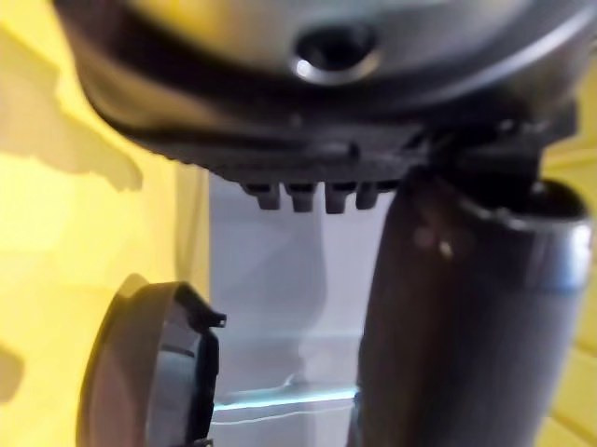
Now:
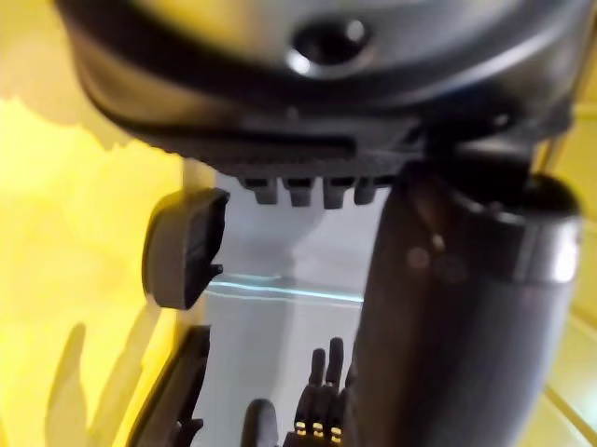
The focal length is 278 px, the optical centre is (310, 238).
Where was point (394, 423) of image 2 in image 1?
on the gripper
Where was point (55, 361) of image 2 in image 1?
out of view
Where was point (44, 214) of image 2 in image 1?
[41, 423]
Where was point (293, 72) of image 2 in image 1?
moved
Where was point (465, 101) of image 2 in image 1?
on the gripper
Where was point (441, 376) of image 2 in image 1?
on the gripper
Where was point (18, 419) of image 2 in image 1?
out of view
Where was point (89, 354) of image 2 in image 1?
out of view
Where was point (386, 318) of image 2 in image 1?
on the gripper
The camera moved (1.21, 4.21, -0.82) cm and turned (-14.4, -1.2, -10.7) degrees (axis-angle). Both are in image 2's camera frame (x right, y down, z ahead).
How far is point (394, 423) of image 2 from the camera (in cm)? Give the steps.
Same point in image 1: it moves with the camera, so can't triangulate
Estimated depth ~ 5.9 cm
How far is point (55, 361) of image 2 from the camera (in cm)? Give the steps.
Same point in image 1: out of view, so can't triangulate
Estimated depth ~ 17.7 cm
